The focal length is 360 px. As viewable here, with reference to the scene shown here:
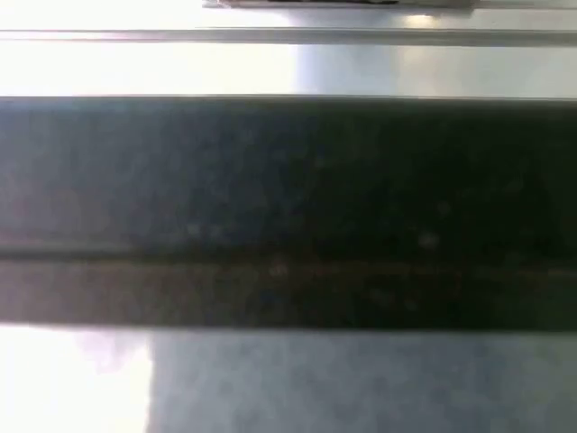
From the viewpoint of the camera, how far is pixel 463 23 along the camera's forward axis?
0.200 meters

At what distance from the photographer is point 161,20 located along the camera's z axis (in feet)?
0.662

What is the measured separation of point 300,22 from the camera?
0.201 metres

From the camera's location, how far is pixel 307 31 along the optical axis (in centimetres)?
20.0

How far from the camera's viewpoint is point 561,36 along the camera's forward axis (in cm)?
19.8

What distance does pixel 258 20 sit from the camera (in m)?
0.201

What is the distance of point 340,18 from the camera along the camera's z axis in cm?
20.1

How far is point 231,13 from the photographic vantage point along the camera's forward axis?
20.2 cm
